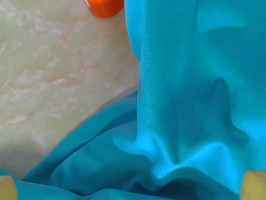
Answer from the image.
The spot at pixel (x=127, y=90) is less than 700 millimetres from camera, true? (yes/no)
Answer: yes
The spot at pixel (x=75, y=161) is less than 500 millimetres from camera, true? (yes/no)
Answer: yes
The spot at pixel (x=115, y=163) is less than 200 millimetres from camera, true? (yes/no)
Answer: no
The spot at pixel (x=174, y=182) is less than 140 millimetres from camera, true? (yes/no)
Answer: no
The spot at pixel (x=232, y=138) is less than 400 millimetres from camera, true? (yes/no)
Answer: yes
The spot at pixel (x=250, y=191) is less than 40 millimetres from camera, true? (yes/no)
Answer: no
